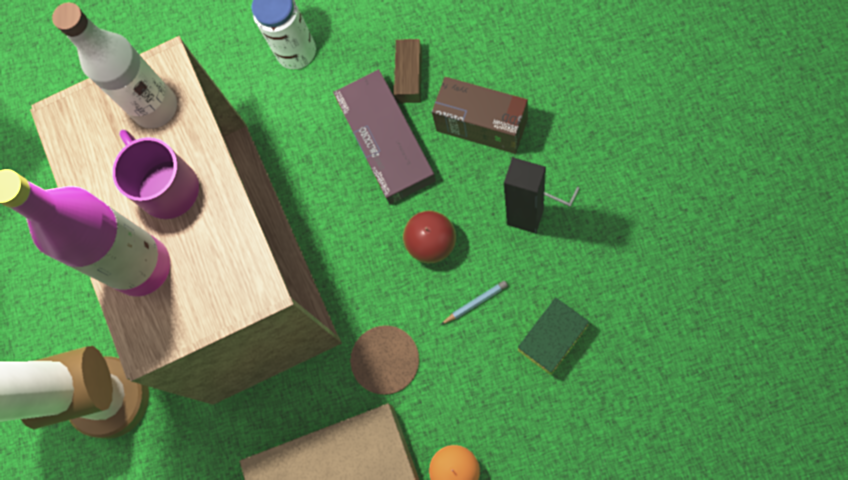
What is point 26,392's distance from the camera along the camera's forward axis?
1065 mm

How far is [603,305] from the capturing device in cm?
133.3

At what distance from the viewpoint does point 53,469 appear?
4.451 ft

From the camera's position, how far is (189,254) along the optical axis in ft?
3.64

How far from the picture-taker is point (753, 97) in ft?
4.56

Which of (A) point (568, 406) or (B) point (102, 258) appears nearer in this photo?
(B) point (102, 258)

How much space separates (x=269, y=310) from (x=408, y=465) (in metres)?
0.33

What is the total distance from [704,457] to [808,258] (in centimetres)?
32.2

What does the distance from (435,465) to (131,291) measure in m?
0.46

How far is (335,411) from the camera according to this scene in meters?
1.33

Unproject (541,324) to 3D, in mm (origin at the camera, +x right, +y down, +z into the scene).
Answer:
(166, 119, 1304)

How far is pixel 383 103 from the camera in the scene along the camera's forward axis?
1.42 metres

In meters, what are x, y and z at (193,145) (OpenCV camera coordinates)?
(-0.286, -0.117, 1.147)

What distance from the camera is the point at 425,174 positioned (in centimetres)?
137.7

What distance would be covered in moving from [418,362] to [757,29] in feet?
2.38

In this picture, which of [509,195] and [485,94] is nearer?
[509,195]

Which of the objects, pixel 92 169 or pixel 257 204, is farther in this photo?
pixel 257 204
